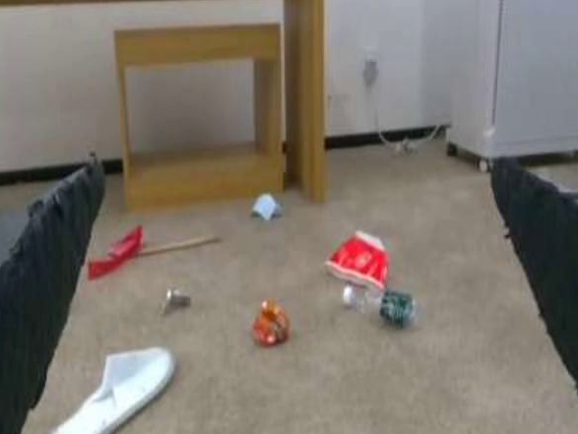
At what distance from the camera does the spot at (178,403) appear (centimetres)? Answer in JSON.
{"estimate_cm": 86.1}
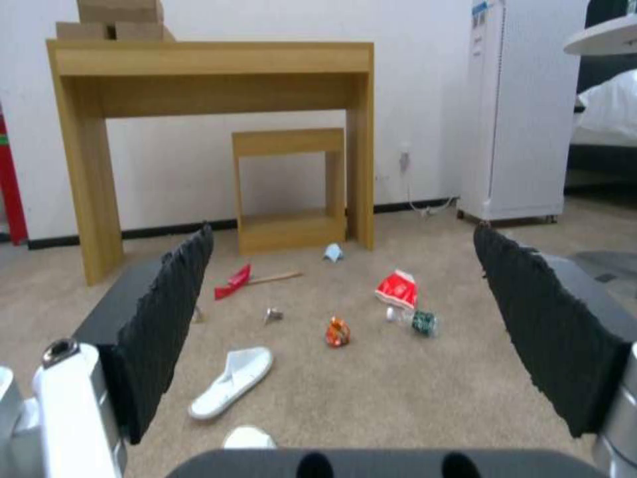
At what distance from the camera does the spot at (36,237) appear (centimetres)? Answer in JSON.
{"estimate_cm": 188.2}
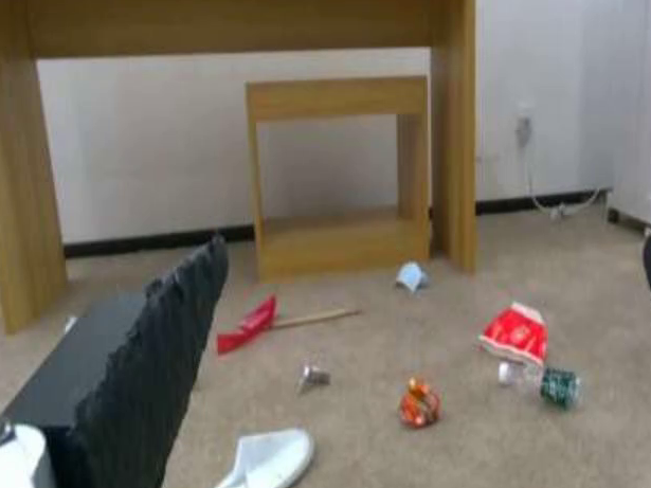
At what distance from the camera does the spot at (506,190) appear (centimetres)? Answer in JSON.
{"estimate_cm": 226.3}
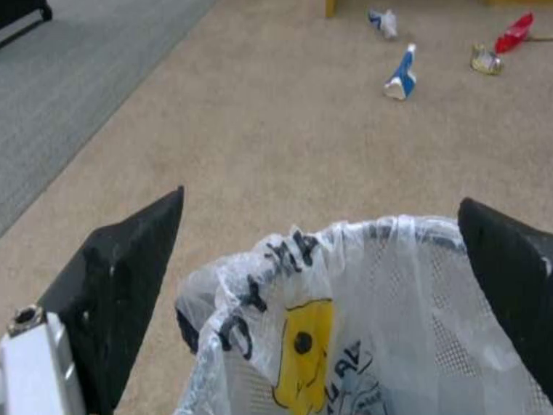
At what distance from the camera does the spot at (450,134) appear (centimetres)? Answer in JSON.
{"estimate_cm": 82.7}
